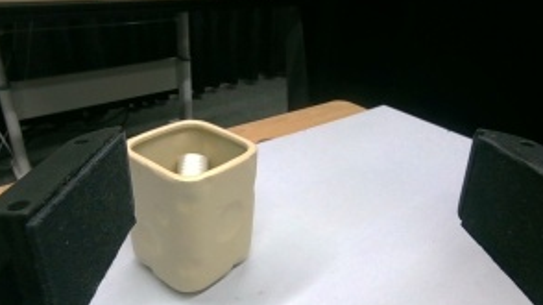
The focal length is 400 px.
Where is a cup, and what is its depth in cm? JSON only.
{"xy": [193, 204], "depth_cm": 26.4}
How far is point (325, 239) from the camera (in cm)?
38.4
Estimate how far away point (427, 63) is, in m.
1.11
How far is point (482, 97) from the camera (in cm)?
96.7
